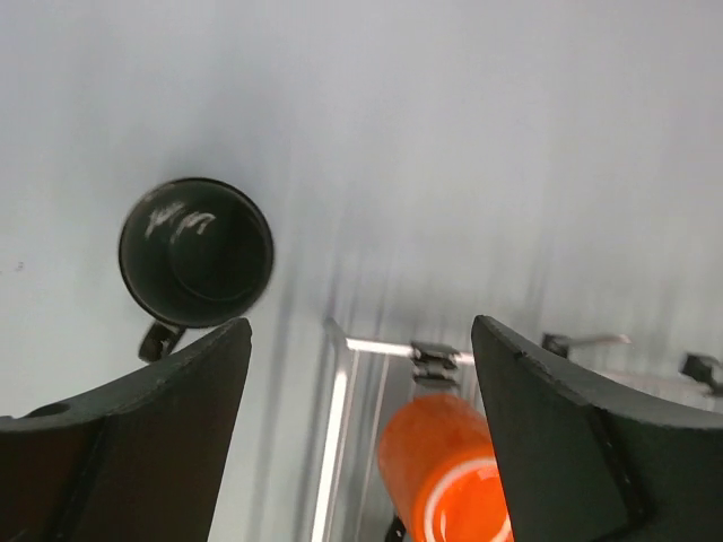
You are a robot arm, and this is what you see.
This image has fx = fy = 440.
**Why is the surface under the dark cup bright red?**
It isn't red; it's pale grey.

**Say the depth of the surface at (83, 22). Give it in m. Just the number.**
0.318

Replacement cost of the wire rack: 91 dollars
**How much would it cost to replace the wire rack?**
91 dollars

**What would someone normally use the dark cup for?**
Drinking beverages.

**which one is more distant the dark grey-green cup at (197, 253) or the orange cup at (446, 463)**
dark grey-green cup

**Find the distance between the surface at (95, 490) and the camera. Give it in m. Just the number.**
0.065

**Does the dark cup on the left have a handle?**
Yes, the dark cup has a handle.

